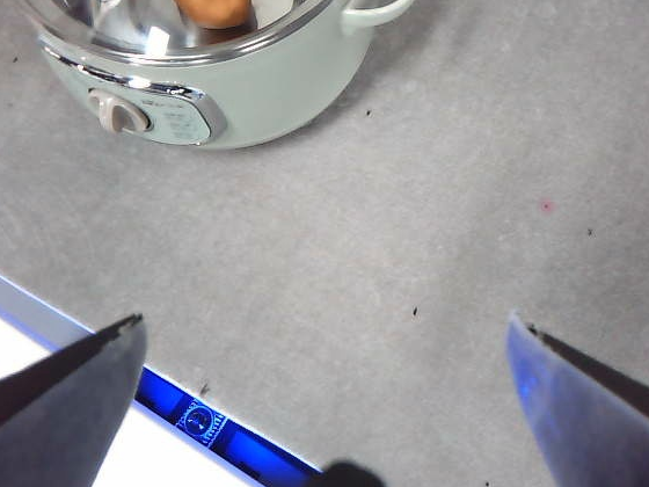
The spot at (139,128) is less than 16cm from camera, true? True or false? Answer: false
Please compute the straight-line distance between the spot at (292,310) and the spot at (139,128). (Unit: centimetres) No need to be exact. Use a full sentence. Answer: The actual distance between the spot at (292,310) and the spot at (139,128) is close to 17cm.
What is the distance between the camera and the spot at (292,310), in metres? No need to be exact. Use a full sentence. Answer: Relative to the camera, the spot at (292,310) sits at a depth of 0.40m.
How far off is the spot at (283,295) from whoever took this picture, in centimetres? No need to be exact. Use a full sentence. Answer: In this image, the depth of the spot at (283,295) is roughly 40cm.
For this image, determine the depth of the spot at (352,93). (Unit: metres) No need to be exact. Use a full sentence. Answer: The spot at (352,93) appears at a camera distance of 0.43m.
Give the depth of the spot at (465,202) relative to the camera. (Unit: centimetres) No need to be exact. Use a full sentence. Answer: The camera sees the spot at (465,202) at a depth of 41cm.
